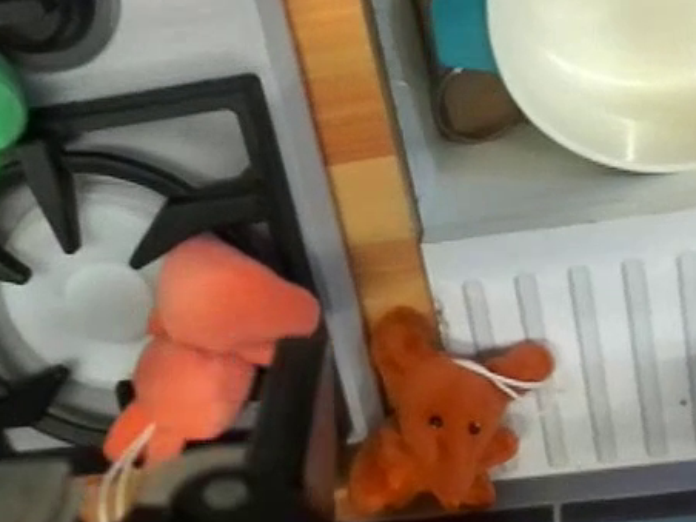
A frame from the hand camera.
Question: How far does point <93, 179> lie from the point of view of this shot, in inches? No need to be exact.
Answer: 14 inches

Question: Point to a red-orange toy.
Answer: <202, 337>

